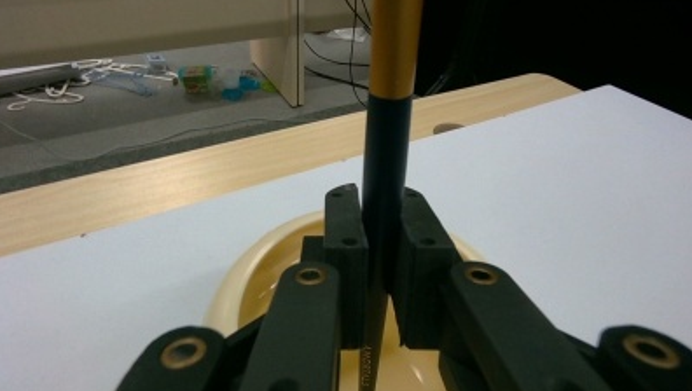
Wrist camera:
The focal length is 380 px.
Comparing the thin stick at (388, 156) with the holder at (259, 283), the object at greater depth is the holder.
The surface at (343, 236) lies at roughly 8.2 cm from the camera.
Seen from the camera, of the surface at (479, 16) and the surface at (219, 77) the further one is the surface at (219, 77).
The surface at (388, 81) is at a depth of 7.4 cm.
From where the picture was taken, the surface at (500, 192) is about 31.5 cm away.
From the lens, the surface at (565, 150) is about 37.1 cm away.
